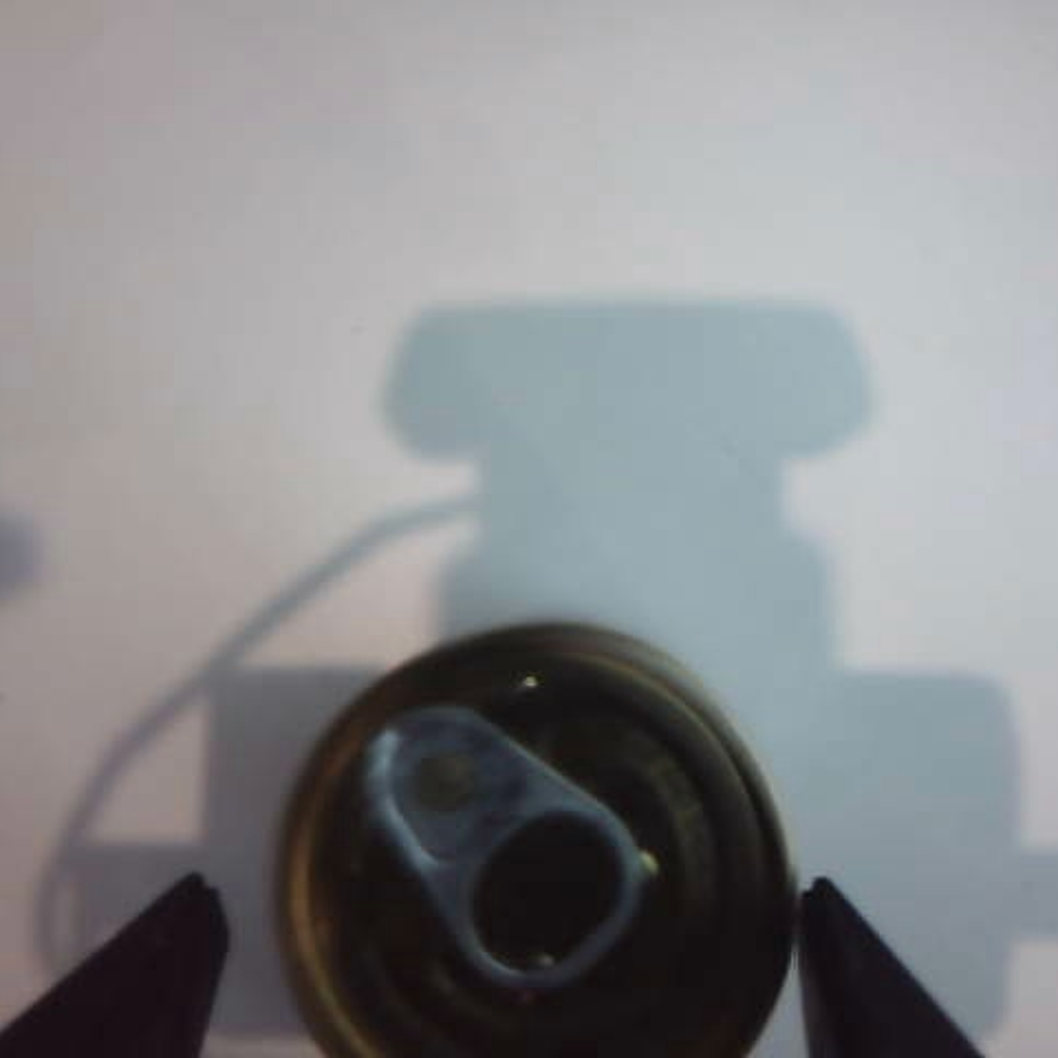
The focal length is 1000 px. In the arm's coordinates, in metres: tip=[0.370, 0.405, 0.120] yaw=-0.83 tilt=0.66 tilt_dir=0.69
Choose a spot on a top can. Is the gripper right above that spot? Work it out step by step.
Top can: at (536, 865)
Spot straight below the gripper: (522, 888)
Gap right in the picture ≈ 0.001 m
Gap up in the picture ≈ 0.002 m
Picture right, in the arm's axes = (cos(yaw), sin(yaw)) = (cos(-0.83), sin(-0.83)) = (0.675, -0.738)
Picture up, in the arm's axes = (-sin(yaw), cos(yaw)) = (0.738, 0.675)
Move = gap right × picture right + gap up × picture up = 0.001 × (0.675, -0.738) + 0.002 × (0.738, 0.675) = (0.002, 0.001) m
Target = tip + move = (0.370, 0.405) + (0.002, 0.001) = (0.372, 0.406) m
Distance to move = √(0.002² + 0.001²) = 0.002 m
Lined up (within 0.02 m)? 0.002 < 0.02, so yes
